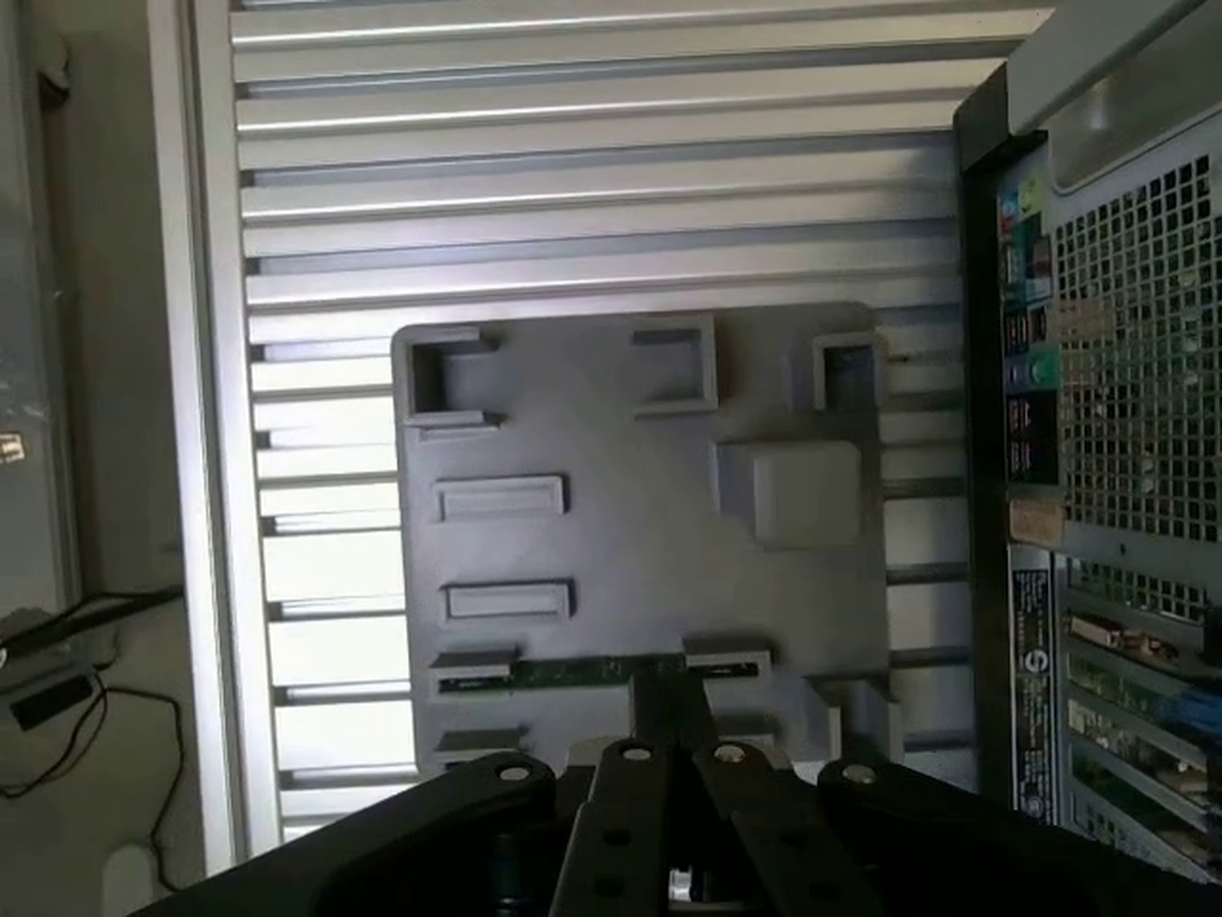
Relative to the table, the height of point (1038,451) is 1.5 inches.
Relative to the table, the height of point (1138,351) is 3.9 inches.
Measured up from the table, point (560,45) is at 0.0 inches.
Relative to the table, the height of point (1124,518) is 3.4 inches.
